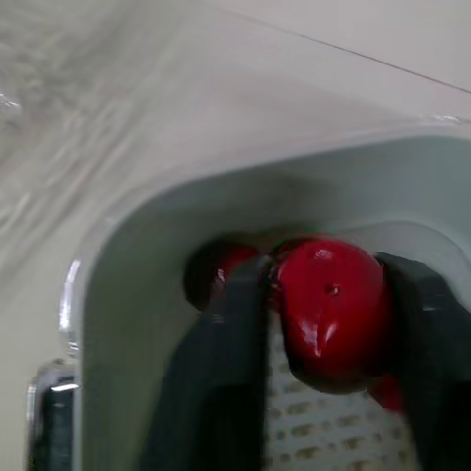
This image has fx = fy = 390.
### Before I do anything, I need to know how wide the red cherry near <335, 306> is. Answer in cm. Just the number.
2.2

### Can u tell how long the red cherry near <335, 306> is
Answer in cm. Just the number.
3.2

